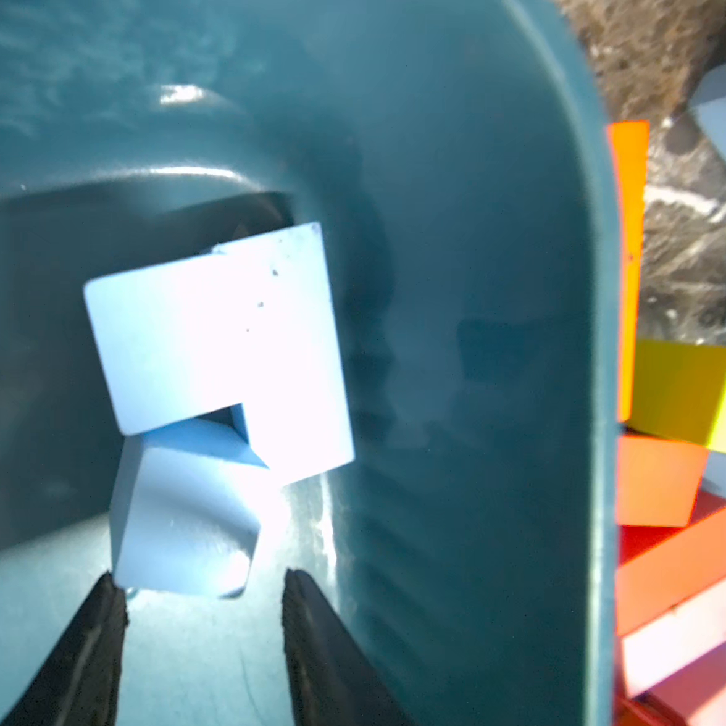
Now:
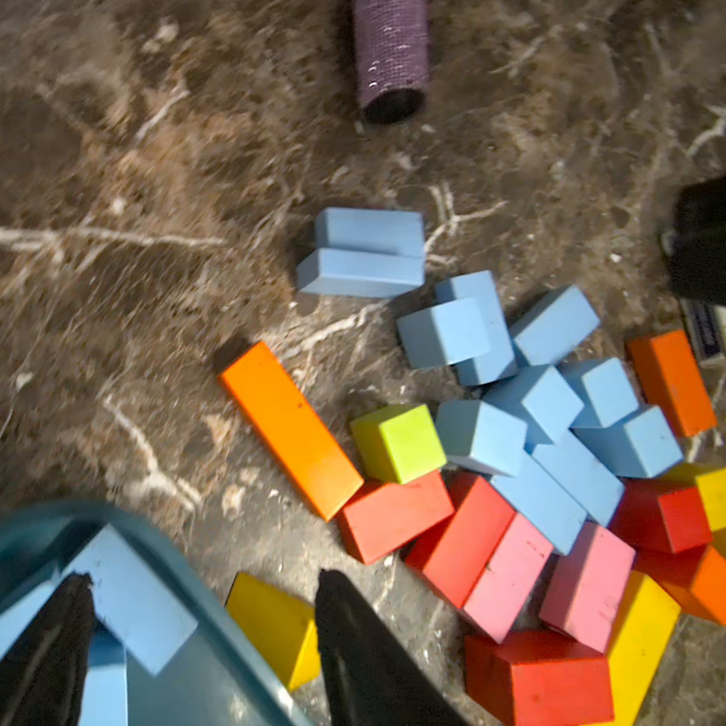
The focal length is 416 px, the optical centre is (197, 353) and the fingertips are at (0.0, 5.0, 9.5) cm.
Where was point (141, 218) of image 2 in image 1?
out of view
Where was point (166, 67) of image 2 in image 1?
out of view
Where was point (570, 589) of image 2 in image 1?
[712, 685]
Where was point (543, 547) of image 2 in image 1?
out of view
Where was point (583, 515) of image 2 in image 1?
out of view
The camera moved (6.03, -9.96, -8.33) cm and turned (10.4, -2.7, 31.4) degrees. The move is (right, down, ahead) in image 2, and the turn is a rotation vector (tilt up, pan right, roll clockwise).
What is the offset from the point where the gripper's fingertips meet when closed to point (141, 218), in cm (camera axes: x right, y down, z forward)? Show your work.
In image 1: out of view, so can't triangulate
Depth ≈ 23.1 cm
Right of the camera ≈ -3.1 cm
Down from the camera ≈ -7.0 cm
From the fingertips = (right, down, depth) − fingertips = (-3.1, -7.0, 23.1) − (0.0, 5.0, 9.5) = (-3.1, -12.0, 13.6) cm
Would the fingertips close on that exact spot? no
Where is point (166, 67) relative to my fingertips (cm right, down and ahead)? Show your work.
In image 1: out of view, so can't triangulate
Depth ≈ 24.7 cm
Right of the camera ≈ -1.8 cm
Down from the camera ≈ -15.9 cm
From the fingertips = (right, down, depth) − fingertips = (-1.8, -15.9, 24.7) − (0.0, 5.0, 9.5) = (-1.8, -20.9, 15.2) cm
Would the fingertips close on that exact spot? no
